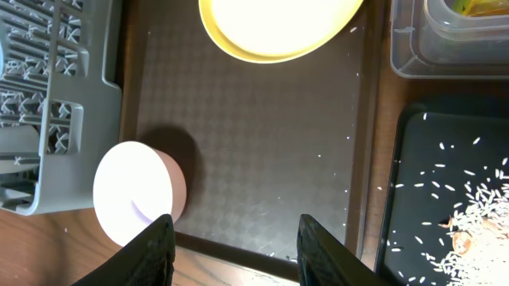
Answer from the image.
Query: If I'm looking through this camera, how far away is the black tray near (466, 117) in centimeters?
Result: 22.7
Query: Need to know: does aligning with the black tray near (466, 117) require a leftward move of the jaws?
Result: No
